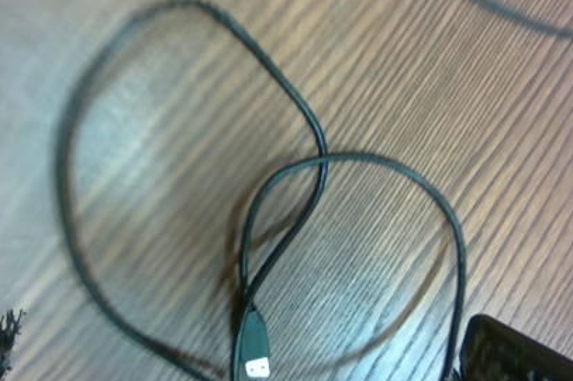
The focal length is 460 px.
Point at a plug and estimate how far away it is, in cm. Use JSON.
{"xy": [255, 339], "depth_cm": 24.3}
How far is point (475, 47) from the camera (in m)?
0.267
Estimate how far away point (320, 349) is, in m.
0.253
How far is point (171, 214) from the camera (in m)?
0.237
